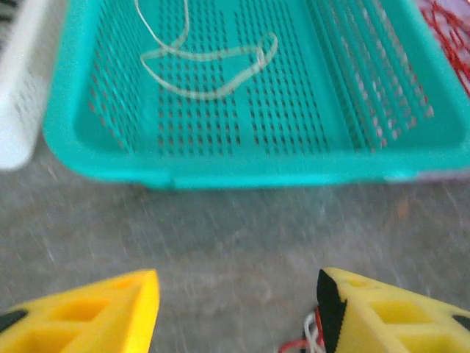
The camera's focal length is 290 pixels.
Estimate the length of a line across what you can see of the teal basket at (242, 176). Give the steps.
Real span ≈ 25.9 cm
Opposite edges: (50, 94), (465, 94)
Span in pixels = 465 − 50 = 415 px
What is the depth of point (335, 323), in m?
0.08
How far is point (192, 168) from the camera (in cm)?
14.2
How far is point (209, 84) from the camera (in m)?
0.30
